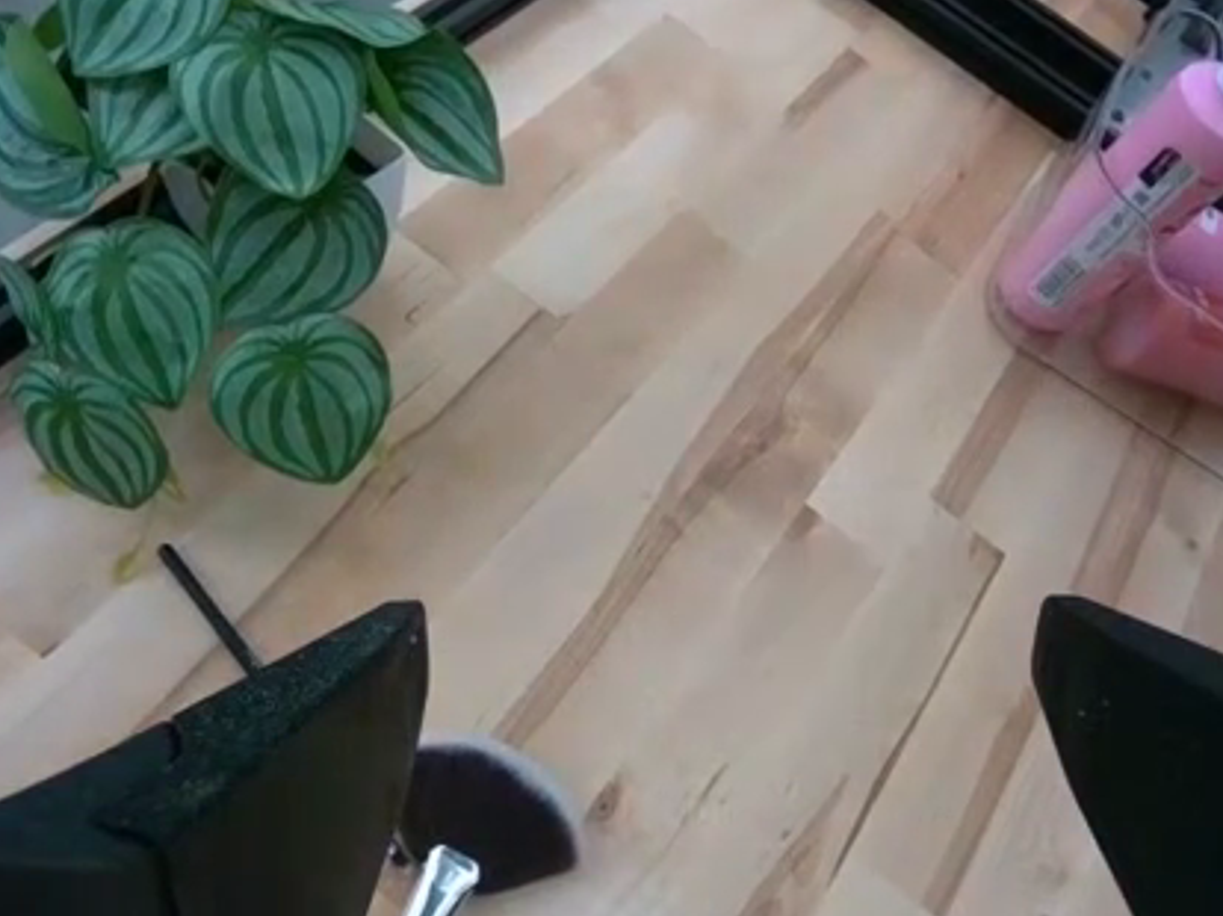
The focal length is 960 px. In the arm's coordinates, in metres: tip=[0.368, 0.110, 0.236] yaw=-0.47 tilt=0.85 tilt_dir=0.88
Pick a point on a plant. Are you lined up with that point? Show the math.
Plant: at (208, 75)
Going straight down, the gripper lands at: (501, 850)
Gap right in the image ≈ -0.114 m
Gap up in the image ≈ 0.200 m
Image right, in the arm's axes = (cos(yaw), sin(yaw)) = (cos(-0.47), sin(-0.47)) = (0.892, -0.453)
Image up, in the arm's axes = (-sin(yaw), cos(yaw)) = (0.453, 0.892)
Move = gap right · image right + gap up · image up = -0.114 · (0.892, -0.453) + 0.200 · (0.453, 0.892) = (-0.011, 0.230) m
New position = tip + move = (0.368, 0.110) + (-0.011, 0.230) = (0.357, 0.340) m
Distance to move = √((-0.011)² + 0.230²) = 0.230 m
Lined up (within 0.02 m)? 0.230 ≥ 0.02, so no
